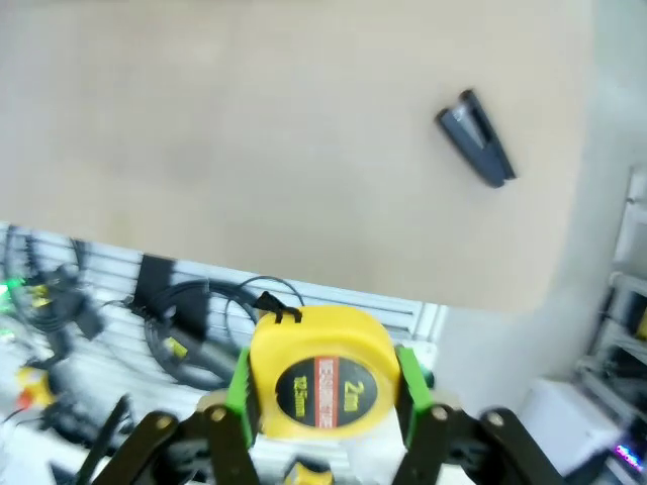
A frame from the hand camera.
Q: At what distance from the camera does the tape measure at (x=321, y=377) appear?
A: Around 0.115 m
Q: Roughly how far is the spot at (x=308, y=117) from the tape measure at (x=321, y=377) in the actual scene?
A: Around 0.342 m
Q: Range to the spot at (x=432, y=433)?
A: Around 0.087 m
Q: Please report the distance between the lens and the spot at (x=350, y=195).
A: Around 0.423 m
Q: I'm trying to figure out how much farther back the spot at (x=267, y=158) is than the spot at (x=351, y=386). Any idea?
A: Around 0.290 m
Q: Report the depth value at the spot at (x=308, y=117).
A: Around 0.397 m
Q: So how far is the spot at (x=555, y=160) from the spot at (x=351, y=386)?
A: Around 0.468 m
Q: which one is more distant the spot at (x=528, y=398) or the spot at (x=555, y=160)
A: The spot at (x=528, y=398)
